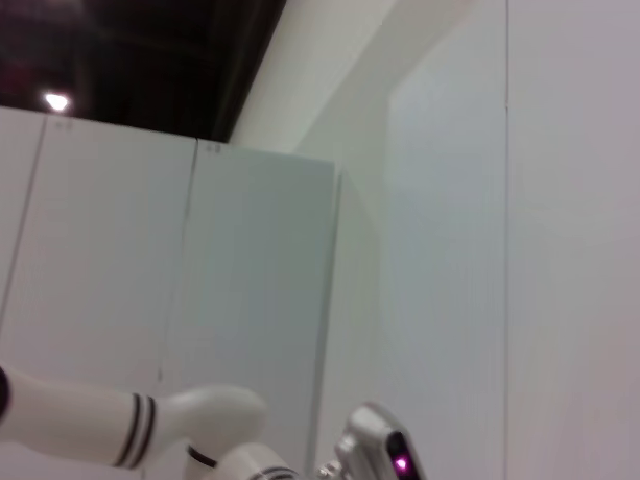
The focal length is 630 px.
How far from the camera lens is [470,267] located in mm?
806

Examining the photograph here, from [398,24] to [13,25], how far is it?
3.796 metres

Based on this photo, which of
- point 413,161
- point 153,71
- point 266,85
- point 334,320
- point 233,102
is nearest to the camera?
point 413,161

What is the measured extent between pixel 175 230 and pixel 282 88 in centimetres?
107.5

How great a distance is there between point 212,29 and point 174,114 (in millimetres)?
626

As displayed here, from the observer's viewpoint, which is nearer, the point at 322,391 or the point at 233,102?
the point at 322,391

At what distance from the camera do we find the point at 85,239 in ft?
4.767

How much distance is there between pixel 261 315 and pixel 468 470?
0.804m

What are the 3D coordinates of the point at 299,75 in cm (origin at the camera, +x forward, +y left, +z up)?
(214.5, 7.1, 55.6)

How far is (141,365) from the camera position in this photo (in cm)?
140.0

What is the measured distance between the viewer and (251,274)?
1.496 m

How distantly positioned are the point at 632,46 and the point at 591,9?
8.3 centimetres

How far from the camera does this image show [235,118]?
11.669 feet

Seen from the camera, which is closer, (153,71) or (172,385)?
(172,385)

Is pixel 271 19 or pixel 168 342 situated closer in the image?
pixel 168 342

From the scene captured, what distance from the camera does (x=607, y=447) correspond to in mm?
547

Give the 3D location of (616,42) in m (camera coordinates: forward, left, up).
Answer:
(0.619, -0.288, 0.192)

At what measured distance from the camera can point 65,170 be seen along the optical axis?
1.488 metres

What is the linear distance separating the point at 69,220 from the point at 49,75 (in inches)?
127.19

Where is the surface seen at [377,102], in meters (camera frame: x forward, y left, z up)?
(1.363, -0.124, 0.296)

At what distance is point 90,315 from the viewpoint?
4.624 feet

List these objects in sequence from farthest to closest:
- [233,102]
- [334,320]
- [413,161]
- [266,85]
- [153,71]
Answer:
[153,71] → [233,102] → [266,85] → [334,320] → [413,161]

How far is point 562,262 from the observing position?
645 millimetres
